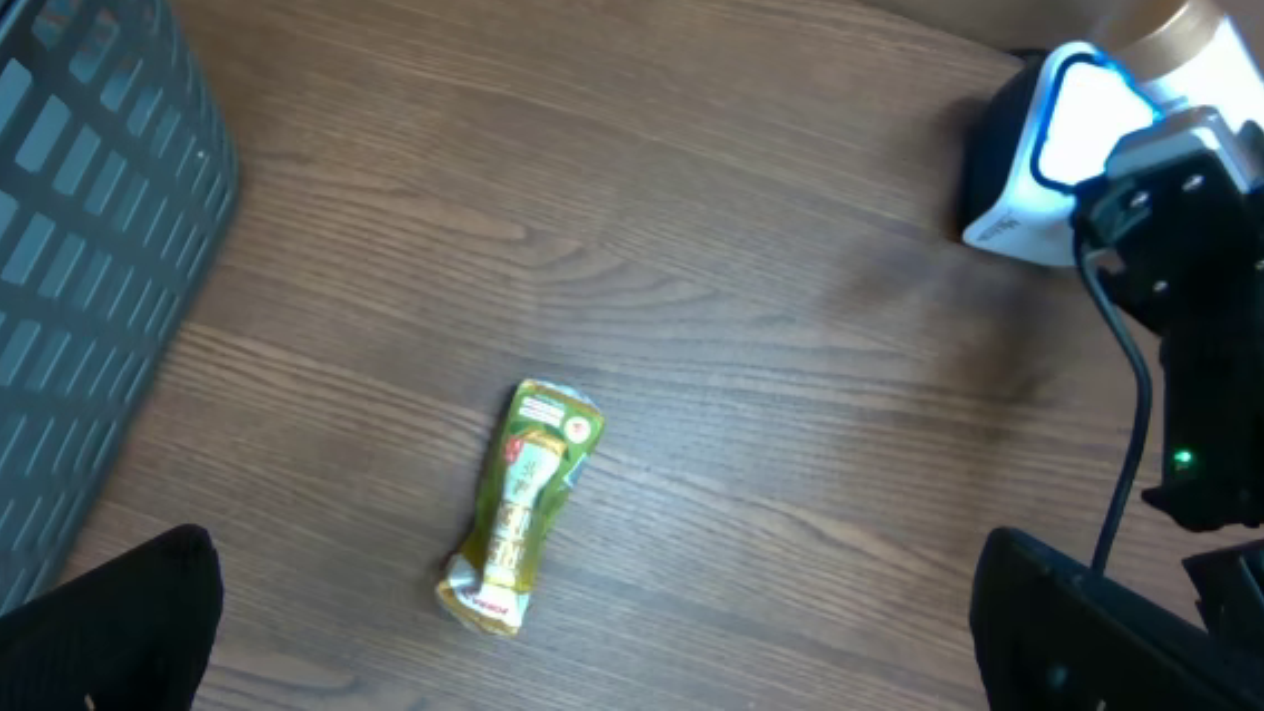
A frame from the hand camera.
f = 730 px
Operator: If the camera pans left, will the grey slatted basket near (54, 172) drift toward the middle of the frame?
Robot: Yes.
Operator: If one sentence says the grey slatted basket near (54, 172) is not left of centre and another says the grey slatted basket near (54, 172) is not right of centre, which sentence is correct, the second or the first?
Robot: The second.
